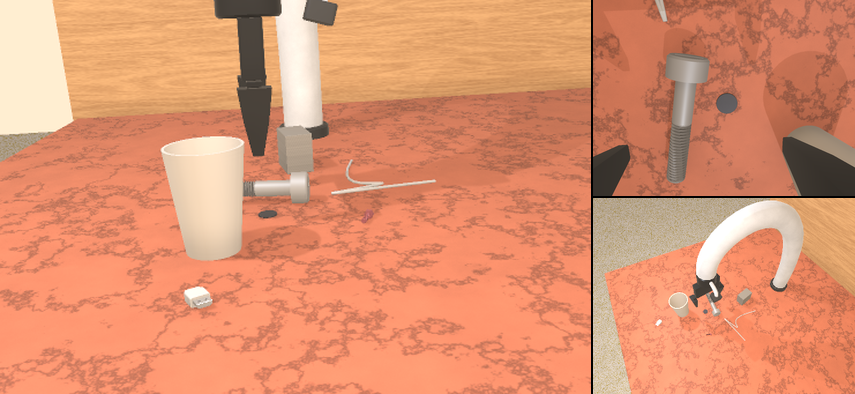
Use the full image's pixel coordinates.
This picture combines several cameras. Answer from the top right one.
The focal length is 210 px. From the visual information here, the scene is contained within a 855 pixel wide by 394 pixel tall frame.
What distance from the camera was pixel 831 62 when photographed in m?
0.21

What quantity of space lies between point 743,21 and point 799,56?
67 millimetres

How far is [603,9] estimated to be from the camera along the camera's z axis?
18.7 cm

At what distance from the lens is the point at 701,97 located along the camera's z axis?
0.22 m

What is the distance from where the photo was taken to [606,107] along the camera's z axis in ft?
0.70

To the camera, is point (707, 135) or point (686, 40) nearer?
point (686, 40)

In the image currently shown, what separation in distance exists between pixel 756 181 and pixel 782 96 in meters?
0.11

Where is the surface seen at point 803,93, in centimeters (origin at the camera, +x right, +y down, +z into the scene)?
(8.5, -0.5, 22.1)

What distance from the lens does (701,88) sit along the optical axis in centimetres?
21.3

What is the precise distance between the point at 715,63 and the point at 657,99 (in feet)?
0.23

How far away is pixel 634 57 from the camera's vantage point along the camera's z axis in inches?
7.91

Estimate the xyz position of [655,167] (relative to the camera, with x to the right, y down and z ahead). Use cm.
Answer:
(-7.9, 8.0, 23.7)

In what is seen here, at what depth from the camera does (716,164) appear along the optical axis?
9.48 inches

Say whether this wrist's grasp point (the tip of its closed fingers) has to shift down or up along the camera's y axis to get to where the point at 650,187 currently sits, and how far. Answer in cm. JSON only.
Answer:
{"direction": "down", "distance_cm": 7.1}

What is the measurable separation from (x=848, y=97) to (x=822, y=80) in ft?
0.12

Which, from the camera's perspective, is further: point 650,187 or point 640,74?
point 650,187

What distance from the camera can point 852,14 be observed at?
0.658 ft

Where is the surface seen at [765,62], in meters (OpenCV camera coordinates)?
(0.042, -0.036, 0.209)

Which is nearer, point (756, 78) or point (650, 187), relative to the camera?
point (756, 78)

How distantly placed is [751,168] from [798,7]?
18.1 cm

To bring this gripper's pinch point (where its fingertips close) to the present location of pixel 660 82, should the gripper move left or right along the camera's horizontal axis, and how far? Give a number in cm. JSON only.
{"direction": "left", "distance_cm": 5.2}

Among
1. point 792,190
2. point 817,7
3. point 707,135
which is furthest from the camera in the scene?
point 792,190

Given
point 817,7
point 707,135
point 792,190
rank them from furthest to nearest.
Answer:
1. point 792,190
2. point 707,135
3. point 817,7

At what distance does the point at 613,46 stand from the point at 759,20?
142 mm

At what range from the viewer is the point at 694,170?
0.792ft

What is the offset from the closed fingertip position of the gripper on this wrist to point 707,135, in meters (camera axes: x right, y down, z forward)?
(-0.006, 0.007, 0.084)

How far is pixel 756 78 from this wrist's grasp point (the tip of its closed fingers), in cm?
9.9
